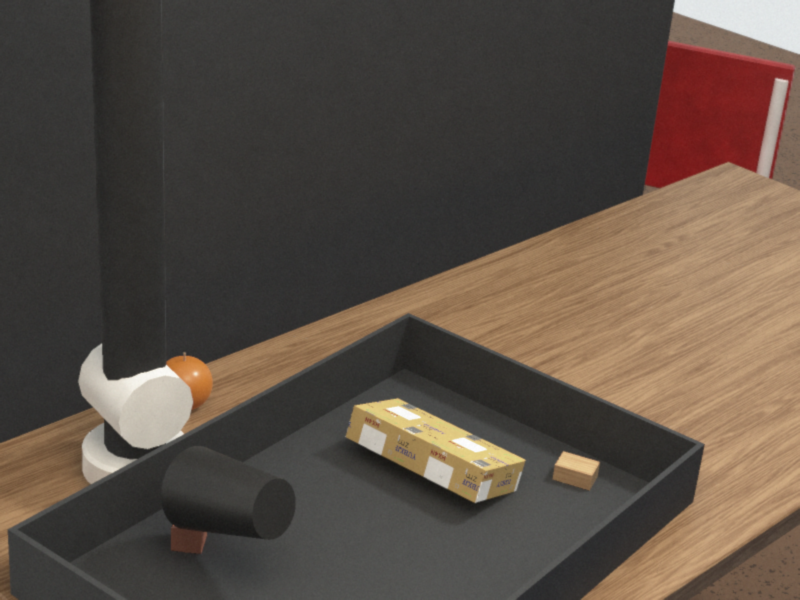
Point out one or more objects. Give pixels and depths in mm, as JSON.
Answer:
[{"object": "block", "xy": [576, 470], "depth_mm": 1684}, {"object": "box", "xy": [435, 449], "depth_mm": 1633}]

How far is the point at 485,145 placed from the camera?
2.359 meters

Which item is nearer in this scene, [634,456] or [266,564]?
[266,564]

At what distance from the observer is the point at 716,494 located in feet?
5.600

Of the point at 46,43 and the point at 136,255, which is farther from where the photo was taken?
the point at 46,43

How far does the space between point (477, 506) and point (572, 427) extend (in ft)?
0.565

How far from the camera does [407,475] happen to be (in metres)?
1.688

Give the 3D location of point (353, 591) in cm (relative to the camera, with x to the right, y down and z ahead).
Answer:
(-4.5, 28.1, 150.6)

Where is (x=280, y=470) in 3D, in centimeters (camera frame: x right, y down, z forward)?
(-12.8, 18.3, 167.7)

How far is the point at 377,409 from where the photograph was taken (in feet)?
5.577

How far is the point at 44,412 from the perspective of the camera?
1936 mm

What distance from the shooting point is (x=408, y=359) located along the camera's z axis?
1.880 meters

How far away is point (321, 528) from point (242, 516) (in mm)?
175

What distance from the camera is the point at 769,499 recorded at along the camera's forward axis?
5.598 ft

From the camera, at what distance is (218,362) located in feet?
6.146

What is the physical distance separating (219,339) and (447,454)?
576 millimetres

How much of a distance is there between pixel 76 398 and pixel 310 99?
49.2cm

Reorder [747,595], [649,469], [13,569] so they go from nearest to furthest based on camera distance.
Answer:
[13,569]
[649,469]
[747,595]
